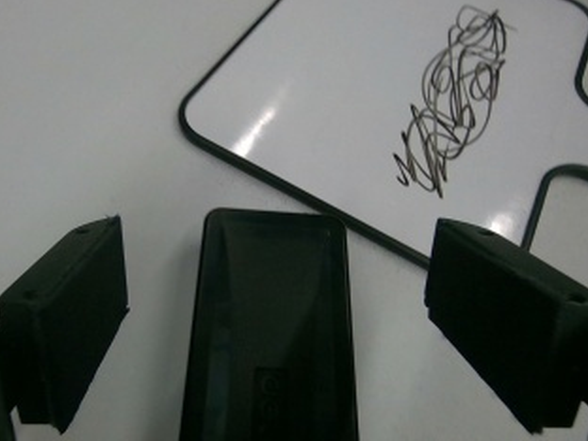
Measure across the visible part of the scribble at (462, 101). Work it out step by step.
True span ≈ 3.4 cm
Opposite edges: (423, 88), (491, 112)
Apparent span = √((491 − 423)² + (112 − 88)²) = 72 px
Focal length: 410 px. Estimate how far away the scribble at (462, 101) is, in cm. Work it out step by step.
Distance = focal length × true span / apparent span = 410 × 3.4 / 72 = 19.4 cm
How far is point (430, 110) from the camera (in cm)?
20.0
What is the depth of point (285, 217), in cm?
14.1
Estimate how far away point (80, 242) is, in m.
0.087
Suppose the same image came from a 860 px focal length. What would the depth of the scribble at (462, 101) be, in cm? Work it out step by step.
Distance = focal length × true span / apparent span = 860 × 3.4 / 72 = 40.6 cm
